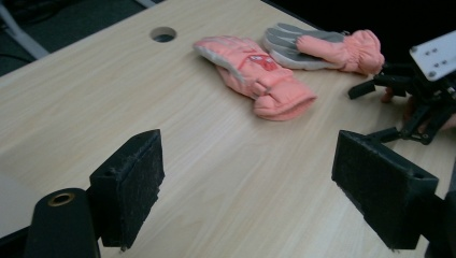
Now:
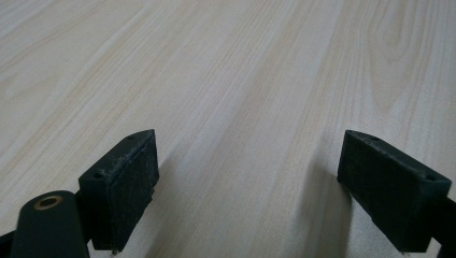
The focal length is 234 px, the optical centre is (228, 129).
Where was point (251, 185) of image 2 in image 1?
out of view
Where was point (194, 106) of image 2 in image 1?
[282, 227]
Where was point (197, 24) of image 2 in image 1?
[285, 176]
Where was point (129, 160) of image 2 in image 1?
on the gripper
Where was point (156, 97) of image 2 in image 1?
[266, 217]
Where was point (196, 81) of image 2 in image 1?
[283, 213]
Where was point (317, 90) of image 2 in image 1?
[337, 232]
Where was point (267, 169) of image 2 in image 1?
out of view
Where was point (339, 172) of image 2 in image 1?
on the gripper
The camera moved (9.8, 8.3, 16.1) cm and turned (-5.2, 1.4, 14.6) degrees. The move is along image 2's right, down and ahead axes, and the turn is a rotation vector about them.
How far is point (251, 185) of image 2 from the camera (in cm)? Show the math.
In image 1: out of view, so can't triangulate
Depth by eye ≈ 10.2 cm
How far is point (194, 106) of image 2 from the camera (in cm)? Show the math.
In image 1: (282, 227)
Lens distortion: small
Corrected for the turn = (282, 227) rotated by (5.2, -1.4, -14.6) degrees = (294, 187)
Disparity in x = 294 - 194 = 100 px
Pixels from centre = 294 - 228 = 66 px
Depth = (focal length × move right - pixels from centre × move ahead) / disparity = (234 × 9.8 - 66 × 16.1) / 100 = (2293.2 - 1062.6) / 100 = 1230.6 / 100 = 12.3 cm
